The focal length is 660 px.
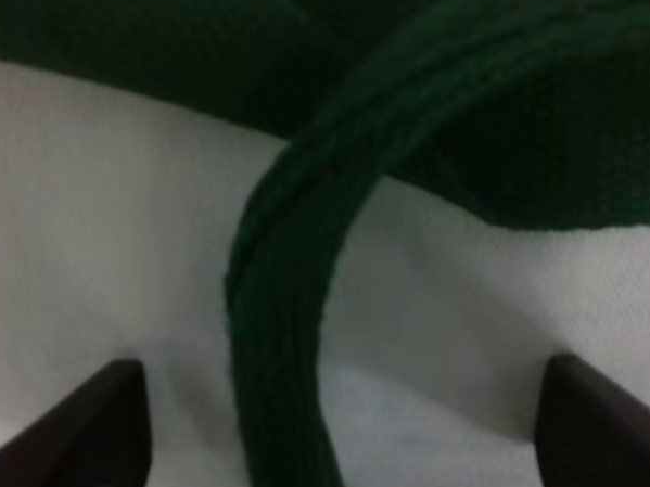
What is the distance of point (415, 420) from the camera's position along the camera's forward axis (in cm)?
12.7

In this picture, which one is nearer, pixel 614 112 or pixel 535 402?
pixel 614 112

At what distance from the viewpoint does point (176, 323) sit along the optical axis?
0.13m

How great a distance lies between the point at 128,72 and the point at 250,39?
2.1 cm

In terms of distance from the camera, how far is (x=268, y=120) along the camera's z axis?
10.8cm

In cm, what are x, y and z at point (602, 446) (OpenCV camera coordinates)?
(4.1, 3.0, 9.8)

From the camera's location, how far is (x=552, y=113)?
101 mm

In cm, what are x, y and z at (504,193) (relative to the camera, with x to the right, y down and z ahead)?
(2.9, -0.8, 10.6)

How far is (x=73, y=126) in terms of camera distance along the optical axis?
0.376 feet

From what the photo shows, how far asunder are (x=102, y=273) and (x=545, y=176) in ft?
0.26

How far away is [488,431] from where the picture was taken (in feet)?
0.42

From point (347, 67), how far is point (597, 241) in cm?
5.3

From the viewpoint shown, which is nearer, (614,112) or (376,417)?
(614,112)

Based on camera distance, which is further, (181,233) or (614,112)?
(181,233)

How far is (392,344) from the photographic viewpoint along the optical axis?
0.401 ft

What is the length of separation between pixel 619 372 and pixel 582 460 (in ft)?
0.08

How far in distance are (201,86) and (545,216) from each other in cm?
5.9

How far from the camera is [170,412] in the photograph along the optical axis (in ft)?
0.44

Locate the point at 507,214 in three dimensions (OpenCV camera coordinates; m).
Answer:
(0.030, -0.005, 0.108)

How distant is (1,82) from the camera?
0.368ft

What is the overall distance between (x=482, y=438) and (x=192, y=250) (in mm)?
67
